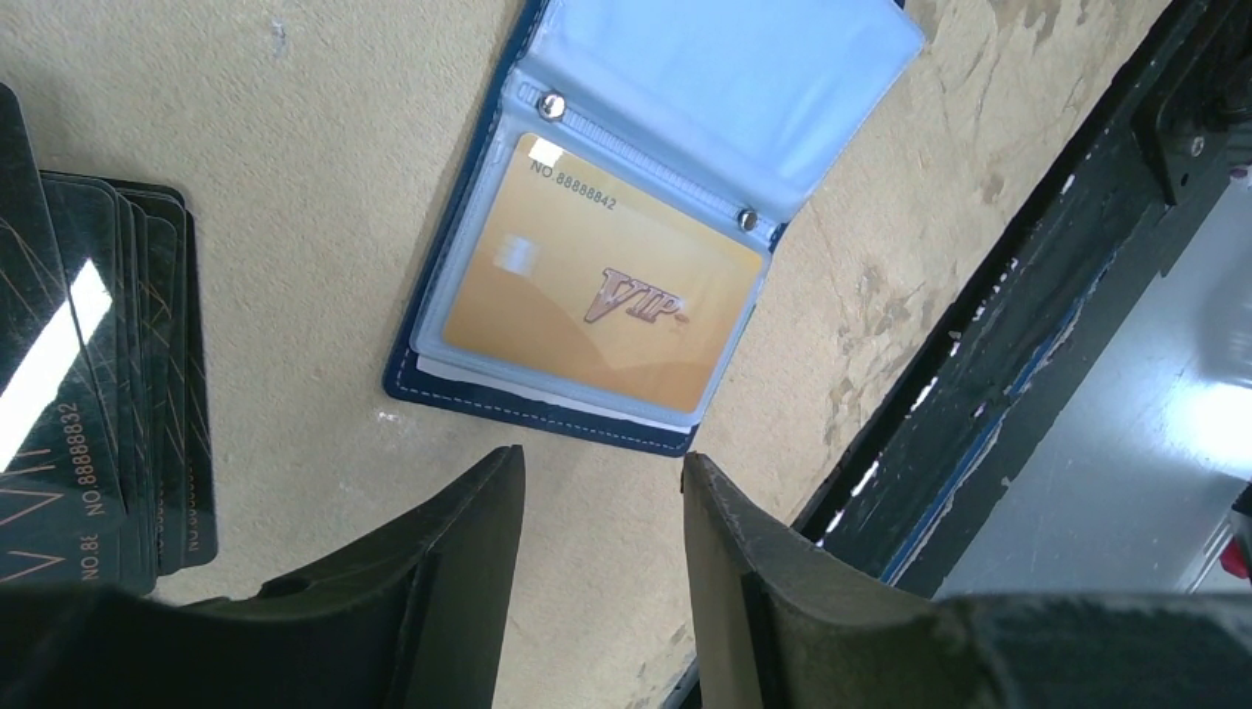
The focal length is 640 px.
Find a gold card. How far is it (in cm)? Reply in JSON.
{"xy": [606, 287], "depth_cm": 17.0}
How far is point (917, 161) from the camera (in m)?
0.230
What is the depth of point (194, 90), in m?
0.121
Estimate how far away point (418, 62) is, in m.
0.139
